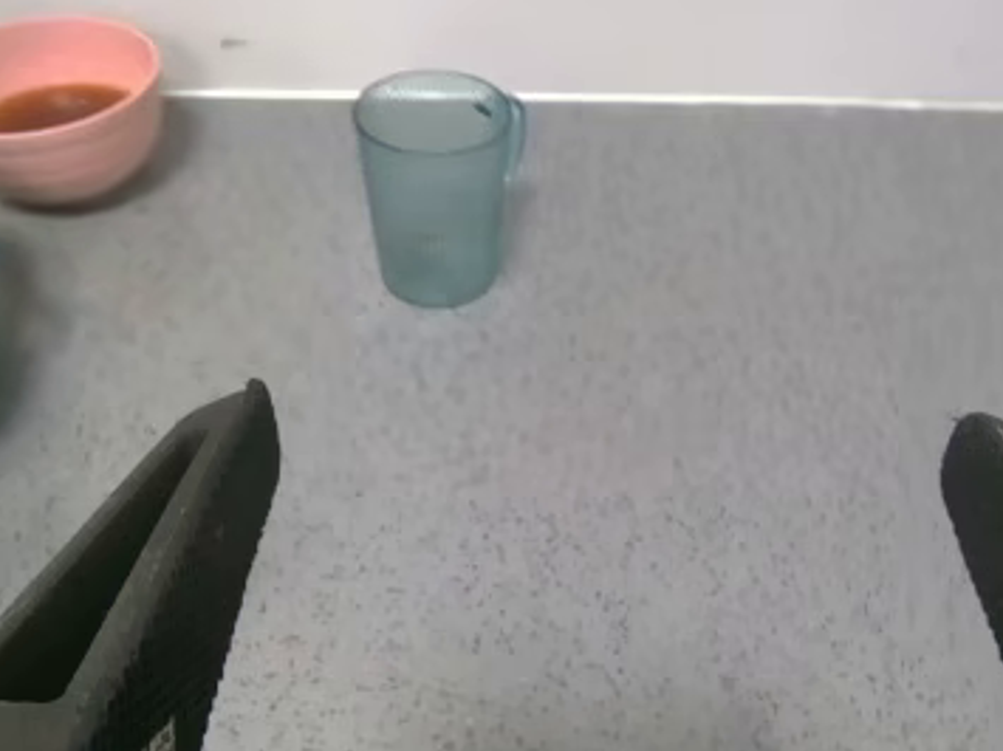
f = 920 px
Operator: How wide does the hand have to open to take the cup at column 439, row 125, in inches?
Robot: Approx. 3.0 in
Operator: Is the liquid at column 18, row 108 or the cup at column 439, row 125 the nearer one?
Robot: The cup
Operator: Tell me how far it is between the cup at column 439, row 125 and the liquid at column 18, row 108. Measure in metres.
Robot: Approx. 0.303 m
